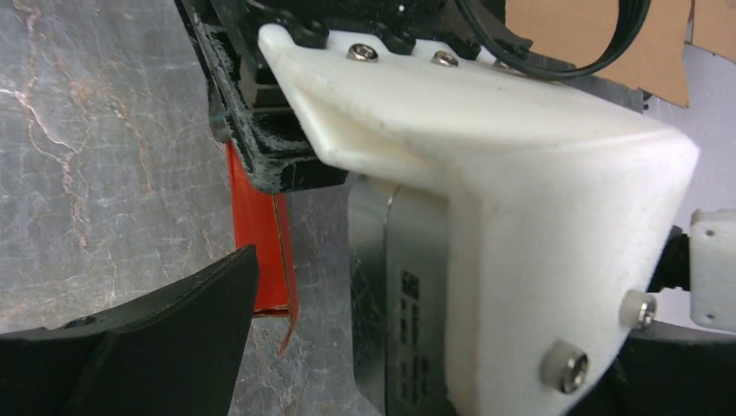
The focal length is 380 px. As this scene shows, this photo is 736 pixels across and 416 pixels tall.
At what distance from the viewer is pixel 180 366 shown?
0.280ft

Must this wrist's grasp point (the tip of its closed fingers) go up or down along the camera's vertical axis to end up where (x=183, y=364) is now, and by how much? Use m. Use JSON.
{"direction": "down", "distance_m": 0.020}

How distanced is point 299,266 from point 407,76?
22.1cm

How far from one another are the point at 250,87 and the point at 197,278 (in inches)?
2.50

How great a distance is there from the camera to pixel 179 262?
233 mm

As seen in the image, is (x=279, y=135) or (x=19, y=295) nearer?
(x=279, y=135)

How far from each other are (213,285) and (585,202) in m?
0.093

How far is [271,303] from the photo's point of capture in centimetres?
16.6

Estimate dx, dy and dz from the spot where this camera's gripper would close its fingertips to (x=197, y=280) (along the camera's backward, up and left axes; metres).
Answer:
(0.045, -0.003, 0.045)

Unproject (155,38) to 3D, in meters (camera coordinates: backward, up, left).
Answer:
(-0.232, 0.107, 0.131)

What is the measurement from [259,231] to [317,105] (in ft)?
0.413

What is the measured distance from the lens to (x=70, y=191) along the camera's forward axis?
0.689 feet

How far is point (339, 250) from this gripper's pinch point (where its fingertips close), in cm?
13.3

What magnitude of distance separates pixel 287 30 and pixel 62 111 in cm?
21.7

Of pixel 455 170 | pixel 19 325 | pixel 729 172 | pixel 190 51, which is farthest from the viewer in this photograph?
pixel 729 172

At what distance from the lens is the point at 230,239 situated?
0.246 m

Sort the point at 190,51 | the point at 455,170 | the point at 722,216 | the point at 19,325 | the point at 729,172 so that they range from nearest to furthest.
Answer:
the point at 455,170, the point at 722,216, the point at 19,325, the point at 190,51, the point at 729,172

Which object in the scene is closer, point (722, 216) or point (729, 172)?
point (722, 216)

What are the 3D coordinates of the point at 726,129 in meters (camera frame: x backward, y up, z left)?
(-0.413, 0.088, -0.399)

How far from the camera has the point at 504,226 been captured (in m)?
0.038

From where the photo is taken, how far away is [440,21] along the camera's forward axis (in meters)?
0.082

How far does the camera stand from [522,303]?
0.040 meters

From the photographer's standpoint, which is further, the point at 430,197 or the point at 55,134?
the point at 55,134

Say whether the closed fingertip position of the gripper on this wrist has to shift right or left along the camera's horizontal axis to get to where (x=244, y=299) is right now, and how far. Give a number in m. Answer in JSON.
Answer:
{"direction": "left", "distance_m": 0.041}

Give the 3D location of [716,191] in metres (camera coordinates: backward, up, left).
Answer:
(-0.417, 0.019, -0.392)

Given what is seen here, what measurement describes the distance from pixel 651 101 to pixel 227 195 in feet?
1.711

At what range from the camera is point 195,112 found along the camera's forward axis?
0.789ft
